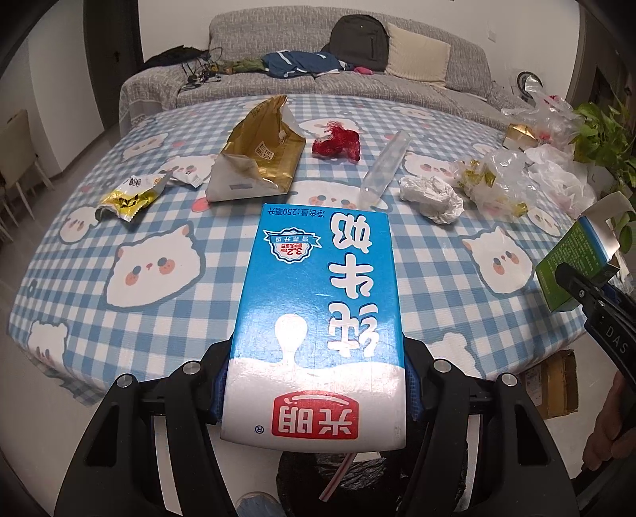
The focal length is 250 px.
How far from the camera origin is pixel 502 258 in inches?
7.98

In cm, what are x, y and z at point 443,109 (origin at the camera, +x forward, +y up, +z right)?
(84.3, 68.6, 58.0)

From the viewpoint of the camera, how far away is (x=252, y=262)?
0.10 m

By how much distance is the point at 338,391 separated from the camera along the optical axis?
2.90 inches

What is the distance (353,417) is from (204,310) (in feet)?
0.43

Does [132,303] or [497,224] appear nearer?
[132,303]

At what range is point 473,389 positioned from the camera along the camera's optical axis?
6.3 cm

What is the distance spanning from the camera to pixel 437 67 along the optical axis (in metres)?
1.01

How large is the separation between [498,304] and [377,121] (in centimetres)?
36.7

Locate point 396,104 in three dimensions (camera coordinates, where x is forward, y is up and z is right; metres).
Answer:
(0.485, 0.381, 0.197)

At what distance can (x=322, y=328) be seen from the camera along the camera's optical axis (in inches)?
3.43

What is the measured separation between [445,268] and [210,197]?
221 mm

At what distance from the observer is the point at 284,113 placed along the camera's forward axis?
26.5cm

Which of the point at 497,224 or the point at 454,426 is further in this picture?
the point at 497,224

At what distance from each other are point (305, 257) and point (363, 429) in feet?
0.23

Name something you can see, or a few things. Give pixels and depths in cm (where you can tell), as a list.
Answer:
- clear plastic sleeve (383, 170)
- gold bag (258, 155)
- blue checked cloth (158, 254): 18.7 cm
- red wrapper (338, 143): 27.5 cm
- cardboard box (552, 385)
- yellow snack wrapper (127, 196)

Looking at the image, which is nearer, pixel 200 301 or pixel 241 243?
pixel 200 301

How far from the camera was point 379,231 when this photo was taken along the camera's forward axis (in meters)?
0.11
